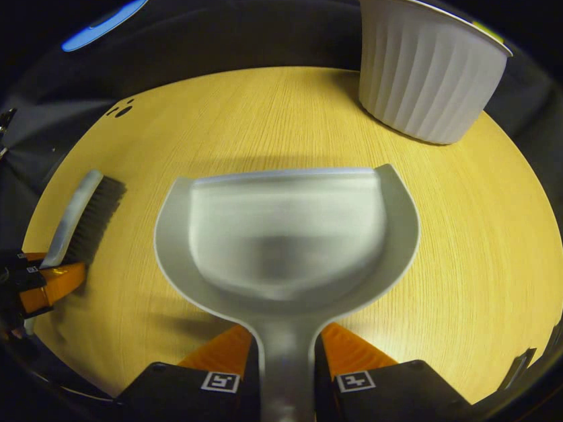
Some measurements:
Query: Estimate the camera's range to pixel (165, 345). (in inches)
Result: 5.4 in from the camera.
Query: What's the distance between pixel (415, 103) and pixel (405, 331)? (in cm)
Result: 27.3 cm or so.
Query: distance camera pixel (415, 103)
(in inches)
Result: Depth: 7.4 in.
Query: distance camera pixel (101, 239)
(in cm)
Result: 20.0 cm from the camera.
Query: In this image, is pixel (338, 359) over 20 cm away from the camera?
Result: nope
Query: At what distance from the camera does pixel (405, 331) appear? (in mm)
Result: It's roughly 130 mm from the lens.
